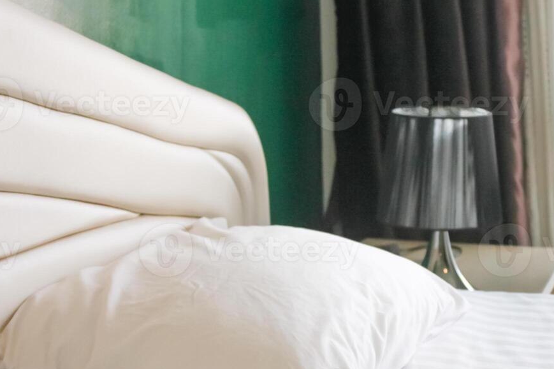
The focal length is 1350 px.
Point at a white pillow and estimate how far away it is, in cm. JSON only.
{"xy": [223, 340], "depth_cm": 176.5}
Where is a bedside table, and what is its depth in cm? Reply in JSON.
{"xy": [496, 264], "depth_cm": 270.7}
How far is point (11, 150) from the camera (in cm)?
178.4
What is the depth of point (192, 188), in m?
2.20
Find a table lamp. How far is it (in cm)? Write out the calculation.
Location: (441, 178)
Edge pixels: (437, 107), (445, 279)
Size in the image = sqrt((445 - 437)^2 + (279 - 107)^2) = 172 px
Real size: about 33.0 cm
Depth = focal length * real size / size in the image = 1350 * 33.0 / 172 = 259.0 cm
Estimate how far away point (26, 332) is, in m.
1.77
